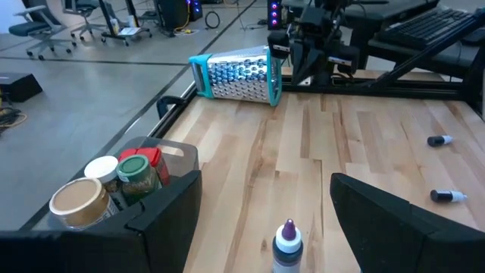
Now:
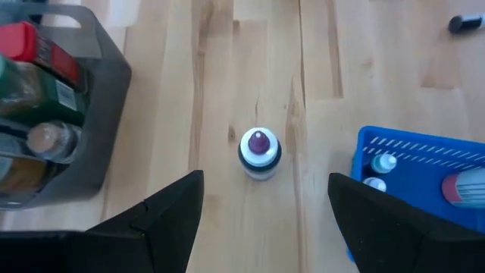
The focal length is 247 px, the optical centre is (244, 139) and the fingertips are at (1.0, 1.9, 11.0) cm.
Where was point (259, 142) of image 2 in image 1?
[289, 228]
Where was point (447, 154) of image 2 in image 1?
out of view
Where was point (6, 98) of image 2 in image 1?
[136, 183]
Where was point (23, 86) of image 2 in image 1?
[147, 178]
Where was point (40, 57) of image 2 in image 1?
[157, 167]
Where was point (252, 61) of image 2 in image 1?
[285, 197]
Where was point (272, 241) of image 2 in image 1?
out of view
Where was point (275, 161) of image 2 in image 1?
[299, 252]
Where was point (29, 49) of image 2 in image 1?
[155, 161]
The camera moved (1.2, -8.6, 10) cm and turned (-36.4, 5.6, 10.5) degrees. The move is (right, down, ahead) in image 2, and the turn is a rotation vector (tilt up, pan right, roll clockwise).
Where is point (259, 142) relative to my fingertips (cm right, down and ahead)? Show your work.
Match in image 1: (289, 228)
Lens distortion: small
Corrected for the turn = (289, 228) rotated by (36.4, -5.6, -10.5) degrees = (264, 59)
Disparity in y = 59 - 142 = -83 px
Pixels from centre = 59 - 139 = -80 px
Depth = (focal length * move down - pixels from centre * move ahead) / disparity = (247 * (-8.6) - (-80) * 10) / (-83) = (-2124.2 - (-800)) / (-83) = -1324.2 / (-83) = 16.0 cm
Right of the camera = (x - centre x) * depth / focal length = (259 - 244) * 16.0 / 247 = 1.0 cm
Down from the camera = (y - centre y) * depth / focal length = (142 - 139) * 16.0 / 247 = 0.2 cm
From the fingertips = (right, down, depth) - fingertips = (1.0, 0.2, 16.0) - (1.0, 1.9, 11.0) = (0.0, -1.7, 5.0) cm
Between the fingers? no
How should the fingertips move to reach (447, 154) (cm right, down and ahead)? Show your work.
Match in image 1: out of view, so can't triangulate
Depth by eye ~ 22.2 cm
Right of the camera ~ 18.5 cm
Down from the camera ~ 1.4 cm
From the fingertips = (right, down, depth) - fingertips = (18.5, 1.4, 22.2) - (1.0, 1.9, 11.0) = (17.5, -0.5, 11.2) cm
Between the fingers? no
